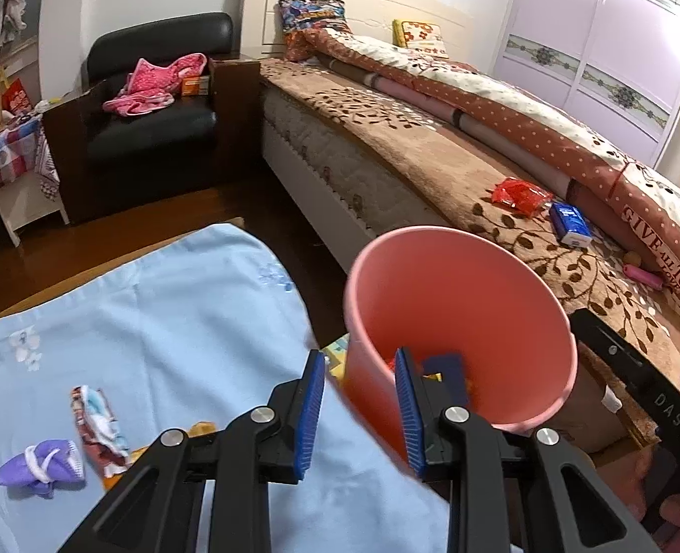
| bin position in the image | (458, 300) |
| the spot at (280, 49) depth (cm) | 135.3 |
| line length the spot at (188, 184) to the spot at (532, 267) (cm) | 124.8 |
